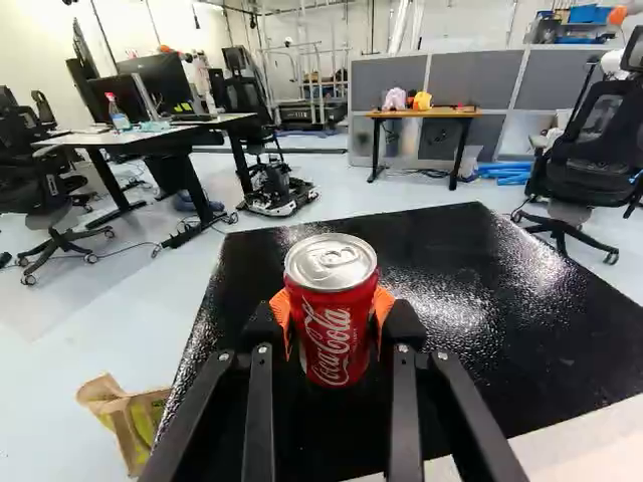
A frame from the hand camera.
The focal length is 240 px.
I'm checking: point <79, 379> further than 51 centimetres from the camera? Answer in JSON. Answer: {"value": true}
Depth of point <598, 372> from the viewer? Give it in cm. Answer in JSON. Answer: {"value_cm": 19.3}
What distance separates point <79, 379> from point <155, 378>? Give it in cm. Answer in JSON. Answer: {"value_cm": 35.6}
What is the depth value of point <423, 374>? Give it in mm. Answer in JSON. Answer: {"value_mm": 118}
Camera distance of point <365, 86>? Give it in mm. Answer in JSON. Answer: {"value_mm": 2647}
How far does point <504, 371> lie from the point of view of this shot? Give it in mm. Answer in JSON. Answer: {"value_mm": 200}
